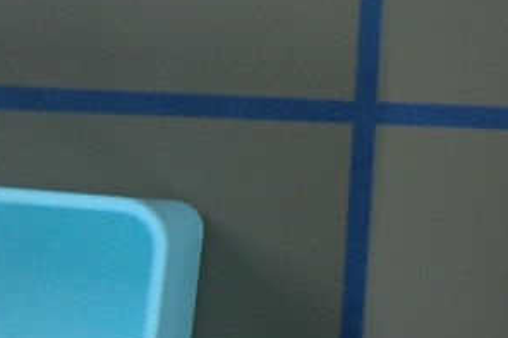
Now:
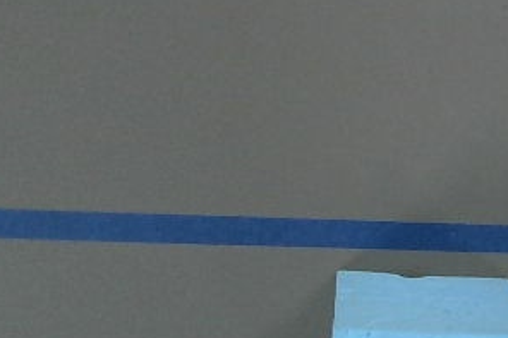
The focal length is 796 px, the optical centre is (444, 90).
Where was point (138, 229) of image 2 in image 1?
out of view
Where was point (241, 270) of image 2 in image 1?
out of view
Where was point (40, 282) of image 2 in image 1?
out of view
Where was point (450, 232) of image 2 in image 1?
out of view
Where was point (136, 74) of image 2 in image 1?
out of view
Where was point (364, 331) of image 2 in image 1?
out of view
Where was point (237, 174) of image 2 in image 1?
out of view
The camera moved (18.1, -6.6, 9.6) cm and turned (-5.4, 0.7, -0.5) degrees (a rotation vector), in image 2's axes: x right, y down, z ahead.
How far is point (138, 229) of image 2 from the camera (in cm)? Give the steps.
Match in image 1: out of view, so can't triangulate
Depth ≈ 27.0 cm
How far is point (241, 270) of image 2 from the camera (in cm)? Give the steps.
Match in image 1: out of view, so can't triangulate
Depth ≈ 27.4 cm
